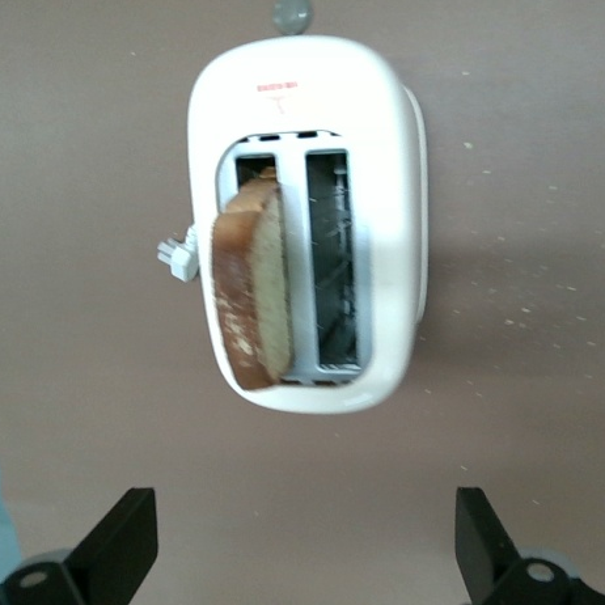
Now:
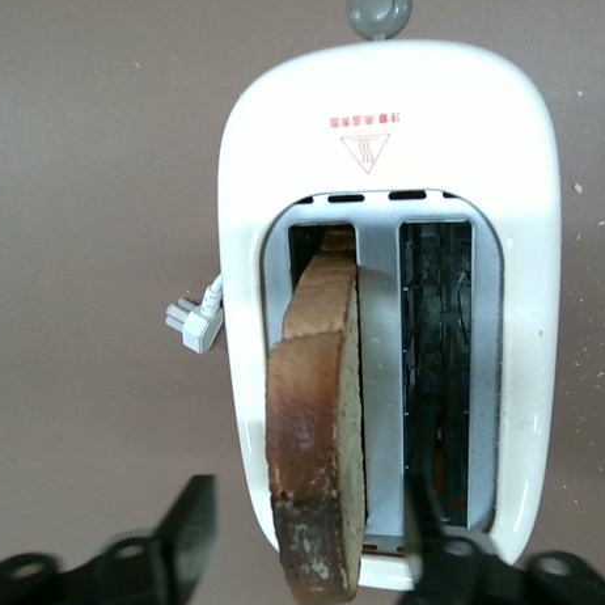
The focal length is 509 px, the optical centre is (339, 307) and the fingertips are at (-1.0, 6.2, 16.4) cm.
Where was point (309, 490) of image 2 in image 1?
[234, 291]
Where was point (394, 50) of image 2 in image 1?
[298, 41]
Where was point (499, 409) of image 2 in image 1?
[372, 276]
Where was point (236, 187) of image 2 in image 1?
[199, 131]
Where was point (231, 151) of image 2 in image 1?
[196, 108]
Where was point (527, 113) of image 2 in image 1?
[377, 79]
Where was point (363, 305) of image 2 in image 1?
[284, 211]
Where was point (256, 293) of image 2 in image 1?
[214, 203]
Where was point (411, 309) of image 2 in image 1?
[318, 216]
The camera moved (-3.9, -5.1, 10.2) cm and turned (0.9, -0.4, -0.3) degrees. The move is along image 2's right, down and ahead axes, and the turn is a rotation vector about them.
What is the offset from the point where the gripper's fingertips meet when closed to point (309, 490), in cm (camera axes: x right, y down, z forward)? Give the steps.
Match in image 1: (234, 291)
Lens distortion: small
With the camera's turn undone = (234, 291) rotated by (-0.9, 0.4, 0.3) degrees = (238, 298)
Parallax in y = 298 - 490 = -192 px
Pixels from centre = 298 - 307 = -9 px
Depth = (focal length × move down - pixels from centre × move ahead) / parallax = (509 × (-5.1) - (-9) × 10.2) / (-192) = (-2595.9 - (-91.8)) / (-192) = -2504.1 / (-192) = 13.0 cm
Right of the camera = (x - centre x) × depth / focal length = (309 - 339) × 13.0 / 509 = -0.8 cm
Down from the camera = (y - centre y) × depth / focal length = (490 - 307) × 13.0 / 509 = 4.7 cm
Offset = (right, down, depth) - fingertips = (-0.8, 4.7, 13.0) - (-1.0, 6.2, 16.4) = (0.2, -1.5, -3.4) cm
Between the fingers? maybe
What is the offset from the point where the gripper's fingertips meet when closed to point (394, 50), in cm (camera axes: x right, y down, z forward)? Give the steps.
Match in image 1: (298, 41)
Lens distortion: small
With the camera's turn undone = (298, 41) rotated by (-0.9, 0.4, 0.3) degrees = (303, 51)
Parallax in x = 303 - 394 = -91 px
Pixels from centre = 303 - 339 = -36 px
Depth = (focal length × move right - pixels from centre × move ahead) / parallax = (509 × (-3.9) - (-36) × 10.2) / (-91) = (-1985.1 - (-367.2)) / (-91) = -1617.9 / (-91) = 17.8 cm
Right of the camera = (x - centre x) × depth / focal length = (394 - 339) × 17.8 / 509 = 1.9 cm
Down from the camera = (y - centre y) × depth / focal length = (50 - 307) × 17.8 / 509 = -9.0 cm
Offset = (right, down, depth) - fingertips = (1.9, -9.0, 17.8) - (-1.0, 6.2, 16.4) = (2.9, -15.2, 1.4) cm
Between the fingers? no
